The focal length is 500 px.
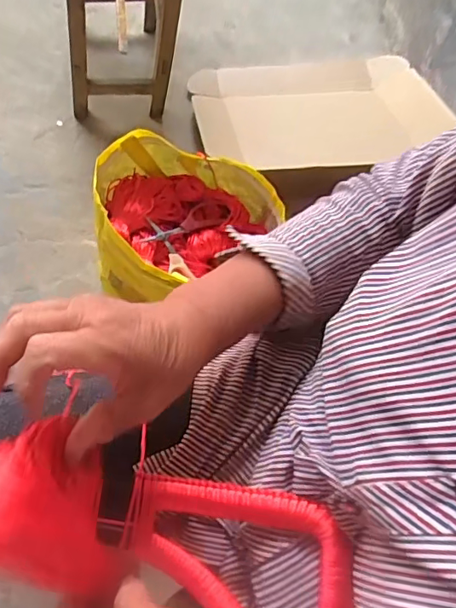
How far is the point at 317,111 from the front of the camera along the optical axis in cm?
112.6

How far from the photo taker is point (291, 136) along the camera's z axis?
113.9 centimetres

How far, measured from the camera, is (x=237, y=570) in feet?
1.181

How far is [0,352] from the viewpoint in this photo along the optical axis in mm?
259

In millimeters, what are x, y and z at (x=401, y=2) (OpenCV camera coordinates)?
(299, -574, 1127)

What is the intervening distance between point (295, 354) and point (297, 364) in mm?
10

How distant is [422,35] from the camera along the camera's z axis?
113.6 centimetres

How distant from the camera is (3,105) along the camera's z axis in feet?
3.174

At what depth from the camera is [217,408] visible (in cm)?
39.5

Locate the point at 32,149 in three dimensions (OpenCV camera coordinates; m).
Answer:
(-0.396, -0.307, 0.945)

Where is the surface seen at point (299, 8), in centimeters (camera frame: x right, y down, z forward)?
(12.4, -62.9, 119.9)

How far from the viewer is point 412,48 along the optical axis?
115.6 centimetres

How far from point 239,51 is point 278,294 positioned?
3.070 ft

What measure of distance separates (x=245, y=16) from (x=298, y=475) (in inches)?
43.19

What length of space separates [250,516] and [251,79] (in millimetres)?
972

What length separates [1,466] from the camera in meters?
0.265

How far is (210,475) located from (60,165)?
2.504 feet
